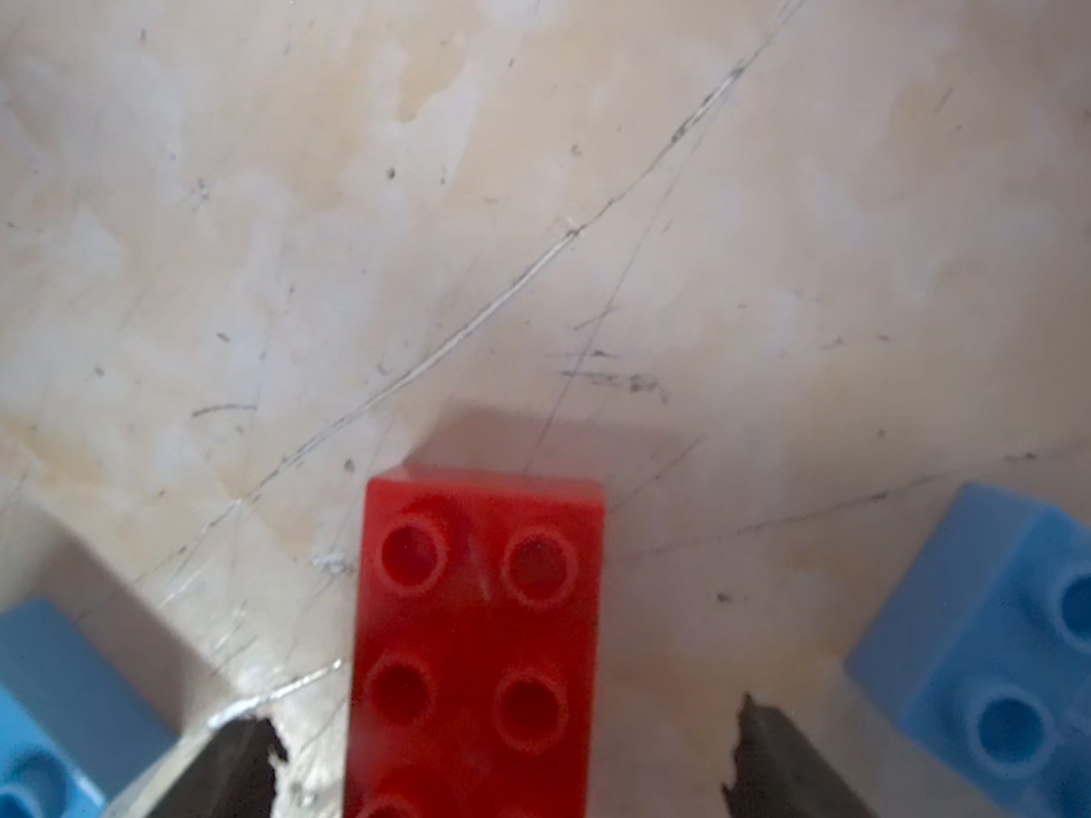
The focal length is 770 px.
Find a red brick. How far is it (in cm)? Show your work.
Location: (464, 760)
Edges: (347, 744), (588, 761)
Span in pixels = √((588 - 347)² + (761 - 744)²) = 242 px
Real span ≈ 3.1 cm
Distance = focal length · real span / span in pixels = 770 · 3.1 / 242 = 9.9 cm
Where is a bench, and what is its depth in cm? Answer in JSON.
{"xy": [219, 80], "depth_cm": 12.8}
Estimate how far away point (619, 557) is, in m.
0.117
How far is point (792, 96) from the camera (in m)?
0.118
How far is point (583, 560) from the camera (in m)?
0.098
